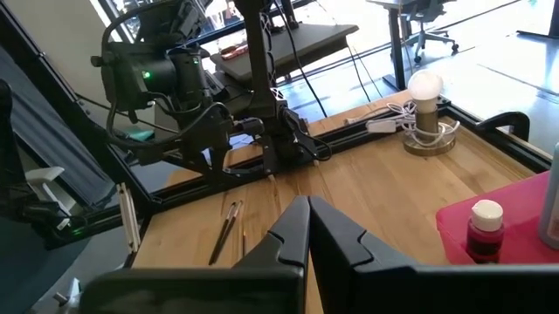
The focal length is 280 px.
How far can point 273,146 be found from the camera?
0.65 metres

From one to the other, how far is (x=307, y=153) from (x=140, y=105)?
378 millimetres

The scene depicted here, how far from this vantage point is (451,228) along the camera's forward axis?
344 mm

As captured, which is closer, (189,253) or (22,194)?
(189,253)

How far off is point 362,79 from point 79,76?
306.4cm

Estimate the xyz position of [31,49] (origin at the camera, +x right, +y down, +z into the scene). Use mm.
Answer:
(-427, -181, 471)

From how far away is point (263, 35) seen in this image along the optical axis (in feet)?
1.76

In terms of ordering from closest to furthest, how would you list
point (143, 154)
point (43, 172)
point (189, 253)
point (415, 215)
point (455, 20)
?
1. point (143, 154)
2. point (415, 215)
3. point (189, 253)
4. point (43, 172)
5. point (455, 20)

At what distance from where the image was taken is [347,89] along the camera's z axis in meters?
3.01

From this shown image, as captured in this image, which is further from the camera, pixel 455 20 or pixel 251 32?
pixel 455 20

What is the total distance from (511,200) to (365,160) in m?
0.27

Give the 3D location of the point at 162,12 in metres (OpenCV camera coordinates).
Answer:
(-0.155, -0.182, 0.354)

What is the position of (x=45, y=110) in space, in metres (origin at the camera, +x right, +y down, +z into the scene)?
(-2.023, -0.392, 2.360)

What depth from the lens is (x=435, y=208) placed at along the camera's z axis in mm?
437

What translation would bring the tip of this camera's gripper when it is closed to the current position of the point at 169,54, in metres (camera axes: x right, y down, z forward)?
(-0.163, -0.154, 0.262)

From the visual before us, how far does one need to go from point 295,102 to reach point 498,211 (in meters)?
2.91

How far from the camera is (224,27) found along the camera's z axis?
8.799ft

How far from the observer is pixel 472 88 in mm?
2233

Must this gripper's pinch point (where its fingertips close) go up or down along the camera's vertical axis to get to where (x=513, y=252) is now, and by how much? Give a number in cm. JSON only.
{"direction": "down", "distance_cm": 10.1}

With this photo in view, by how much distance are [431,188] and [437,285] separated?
49.3 cm

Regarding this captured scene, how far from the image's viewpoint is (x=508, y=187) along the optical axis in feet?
1.14

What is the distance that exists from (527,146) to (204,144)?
19.96 inches

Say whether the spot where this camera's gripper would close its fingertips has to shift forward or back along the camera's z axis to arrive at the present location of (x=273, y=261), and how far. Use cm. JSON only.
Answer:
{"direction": "back", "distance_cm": 5.1}

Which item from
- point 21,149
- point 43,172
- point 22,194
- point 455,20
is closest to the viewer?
point 22,194

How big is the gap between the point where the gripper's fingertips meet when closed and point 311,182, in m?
0.48

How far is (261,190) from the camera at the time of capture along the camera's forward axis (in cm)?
61.9

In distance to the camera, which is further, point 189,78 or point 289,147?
point 289,147
